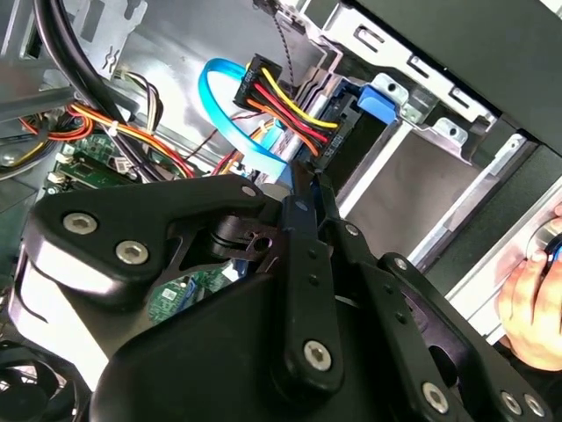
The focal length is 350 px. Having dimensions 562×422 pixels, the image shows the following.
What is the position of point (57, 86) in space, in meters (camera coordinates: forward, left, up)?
(0.246, 0.159, 0.087)

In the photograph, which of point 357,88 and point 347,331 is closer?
point 347,331

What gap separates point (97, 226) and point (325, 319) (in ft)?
0.171

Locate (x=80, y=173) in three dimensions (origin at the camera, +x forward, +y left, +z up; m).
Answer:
(0.280, 0.162, 0.029)

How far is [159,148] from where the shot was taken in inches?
8.70

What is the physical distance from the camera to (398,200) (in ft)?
0.828

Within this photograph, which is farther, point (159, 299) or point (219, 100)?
point (159, 299)

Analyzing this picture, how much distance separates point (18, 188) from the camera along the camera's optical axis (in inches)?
12.22

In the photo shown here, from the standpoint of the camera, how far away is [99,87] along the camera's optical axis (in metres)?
0.201

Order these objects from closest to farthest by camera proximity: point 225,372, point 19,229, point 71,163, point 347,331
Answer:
point 225,372 < point 347,331 < point 71,163 < point 19,229

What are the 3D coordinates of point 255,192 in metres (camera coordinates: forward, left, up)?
(0.115, 0.008, 0.006)

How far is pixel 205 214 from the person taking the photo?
97 millimetres

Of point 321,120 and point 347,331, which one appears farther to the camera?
point 321,120

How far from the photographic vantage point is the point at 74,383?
32.8 cm

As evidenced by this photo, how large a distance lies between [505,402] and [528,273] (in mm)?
343

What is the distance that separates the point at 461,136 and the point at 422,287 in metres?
0.083

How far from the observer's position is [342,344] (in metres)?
0.080

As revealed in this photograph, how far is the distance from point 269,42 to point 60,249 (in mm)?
260

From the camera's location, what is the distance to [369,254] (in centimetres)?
11.5

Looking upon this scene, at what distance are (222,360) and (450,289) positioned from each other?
144mm

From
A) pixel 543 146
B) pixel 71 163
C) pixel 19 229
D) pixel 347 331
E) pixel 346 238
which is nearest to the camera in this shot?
pixel 347 331

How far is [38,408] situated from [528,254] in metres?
0.488

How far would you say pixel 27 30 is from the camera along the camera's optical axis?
0.184 metres
